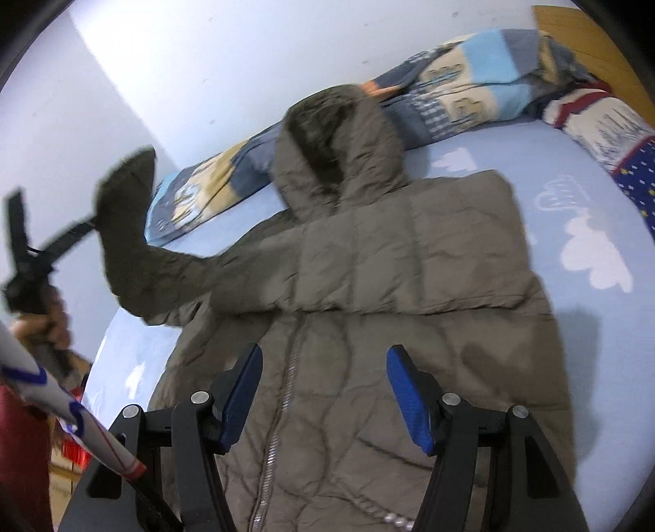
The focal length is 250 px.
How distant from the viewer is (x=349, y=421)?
19.0 centimetres

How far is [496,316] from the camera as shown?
7.04 inches

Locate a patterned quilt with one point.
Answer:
(471, 86)

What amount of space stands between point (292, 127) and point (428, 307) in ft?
1.396

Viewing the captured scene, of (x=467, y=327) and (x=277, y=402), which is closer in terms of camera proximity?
(x=467, y=327)

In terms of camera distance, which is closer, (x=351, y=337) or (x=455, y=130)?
(x=351, y=337)

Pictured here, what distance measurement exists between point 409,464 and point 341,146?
21.02 inches

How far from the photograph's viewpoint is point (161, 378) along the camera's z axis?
328 millimetres

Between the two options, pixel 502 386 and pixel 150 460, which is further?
pixel 502 386

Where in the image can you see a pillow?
[606, 123]

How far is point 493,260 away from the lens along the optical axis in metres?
0.191

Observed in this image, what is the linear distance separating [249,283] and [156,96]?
1277mm

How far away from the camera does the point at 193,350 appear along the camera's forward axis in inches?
13.08

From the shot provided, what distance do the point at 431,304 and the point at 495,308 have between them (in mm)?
62

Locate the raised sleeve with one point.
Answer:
[131,229]

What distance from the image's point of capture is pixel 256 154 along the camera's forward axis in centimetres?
60.9

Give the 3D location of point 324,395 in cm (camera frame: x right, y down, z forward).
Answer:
(0.1, 10.5, 21.5)

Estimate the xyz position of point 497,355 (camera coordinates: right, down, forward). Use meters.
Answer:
(0.141, 0.060, 0.161)

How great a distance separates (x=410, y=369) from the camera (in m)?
0.092

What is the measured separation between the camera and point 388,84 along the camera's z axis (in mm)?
499

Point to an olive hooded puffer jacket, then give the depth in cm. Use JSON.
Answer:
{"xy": [369, 287], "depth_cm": 24.9}
